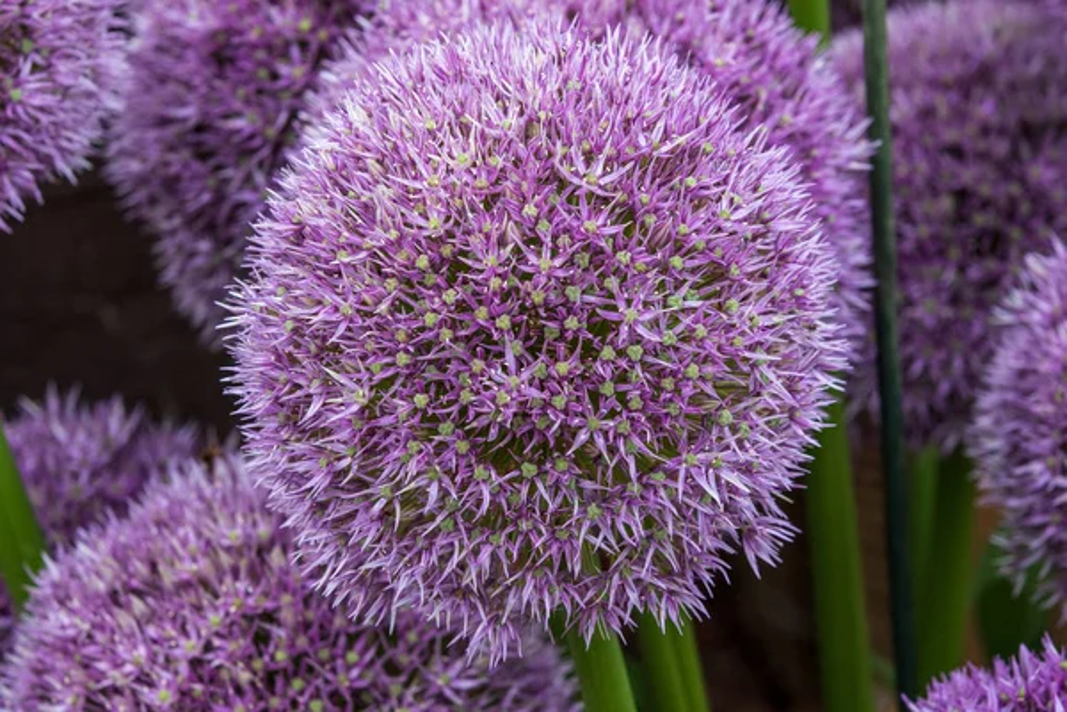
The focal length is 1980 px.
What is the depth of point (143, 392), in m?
0.735
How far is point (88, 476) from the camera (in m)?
0.563
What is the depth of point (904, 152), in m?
0.581
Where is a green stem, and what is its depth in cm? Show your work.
Pixel: (948, 572)
Opposite edges: (936, 675), (959, 454)
Size in pixels = sqrt((959 - 936)^2 + (675 - 454)^2) = 222 px
True size: about 7.0 cm
Depth = focal length * true size / size in pixels = 1980 * 7.0 / 222 = 62.4 cm
